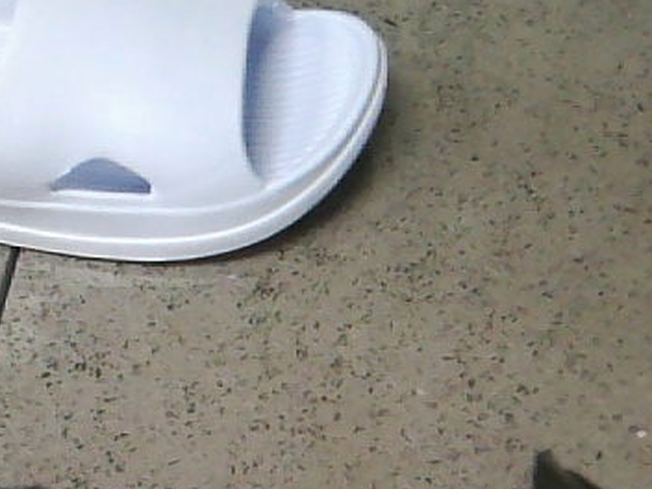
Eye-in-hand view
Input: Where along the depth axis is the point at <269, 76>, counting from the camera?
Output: That's 32 cm.
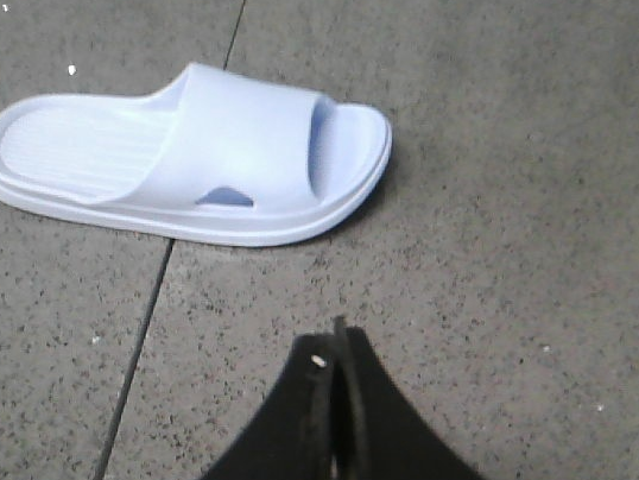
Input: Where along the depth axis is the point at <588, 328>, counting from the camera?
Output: That's 30 cm.
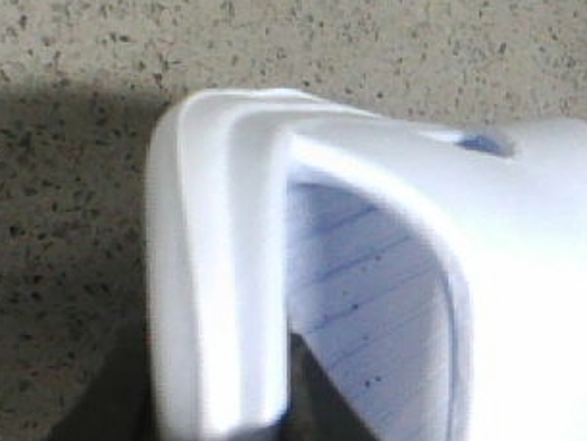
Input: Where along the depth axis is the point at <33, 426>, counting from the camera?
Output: That's 20 cm.
